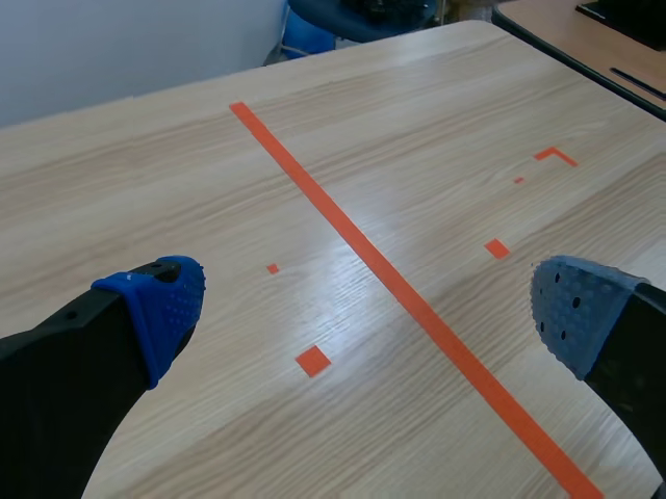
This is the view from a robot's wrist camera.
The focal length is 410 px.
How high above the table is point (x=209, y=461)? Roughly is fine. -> Roughly 0 mm.
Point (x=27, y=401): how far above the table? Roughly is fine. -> Roughly 226 mm.
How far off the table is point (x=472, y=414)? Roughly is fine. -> Roughly 0 mm.
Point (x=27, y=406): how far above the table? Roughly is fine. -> Roughly 225 mm.
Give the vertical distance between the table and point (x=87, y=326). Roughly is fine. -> Roughly 222 mm.
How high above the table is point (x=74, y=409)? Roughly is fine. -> Roughly 215 mm.
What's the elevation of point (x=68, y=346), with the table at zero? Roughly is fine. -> Roughly 223 mm.
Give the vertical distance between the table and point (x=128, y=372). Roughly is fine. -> Roughly 204 mm.
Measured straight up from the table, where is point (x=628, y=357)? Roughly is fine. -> Roughly 224 mm.
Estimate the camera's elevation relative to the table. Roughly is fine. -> Roughly 294 mm.
